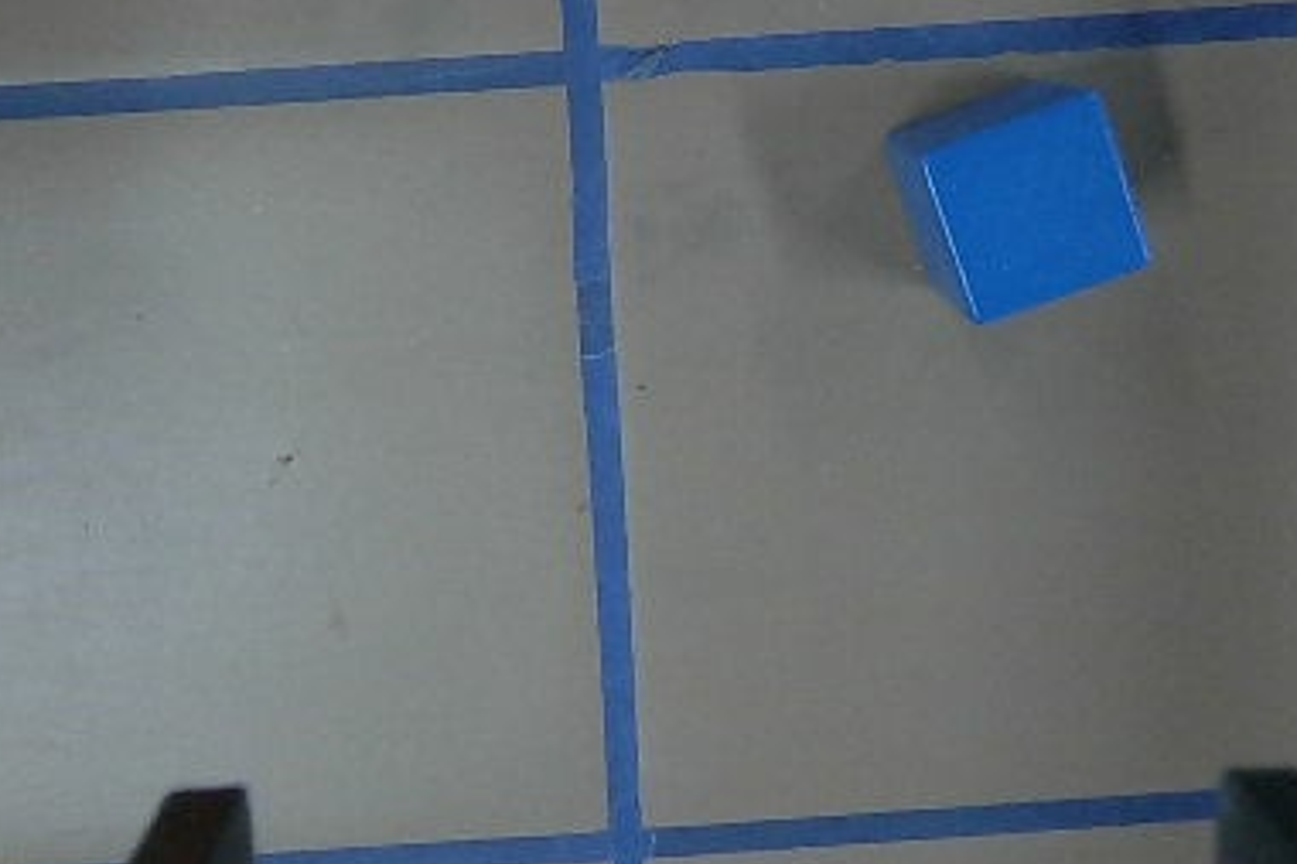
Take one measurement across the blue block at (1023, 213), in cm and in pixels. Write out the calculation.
Actual size ~ 5.5 cm
Edge pixels: (986, 101), (1052, 299)
Size in the image = sqrt((1052 - 986)**2 + (299 - 101)**2) = 209 px
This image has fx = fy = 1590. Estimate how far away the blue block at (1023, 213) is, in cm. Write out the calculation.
Distance = focal length * actual size / size in the image = 1590 * 5.5 / 209 = 41.8 cm
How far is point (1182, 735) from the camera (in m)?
0.49
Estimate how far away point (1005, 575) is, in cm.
47.6
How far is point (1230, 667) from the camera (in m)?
0.48
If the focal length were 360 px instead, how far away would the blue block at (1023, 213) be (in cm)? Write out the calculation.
Distance = focal length * actual size / size in the image = 360 * 5.5 / 209 = 9.5 cm
